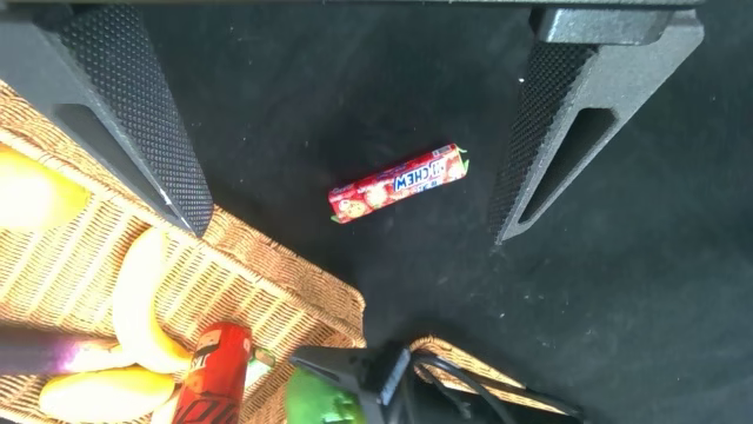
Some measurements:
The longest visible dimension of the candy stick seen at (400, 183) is 128 millimeters.
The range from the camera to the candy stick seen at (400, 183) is 348 millimeters.
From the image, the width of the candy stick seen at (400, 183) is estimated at 29 millimeters.
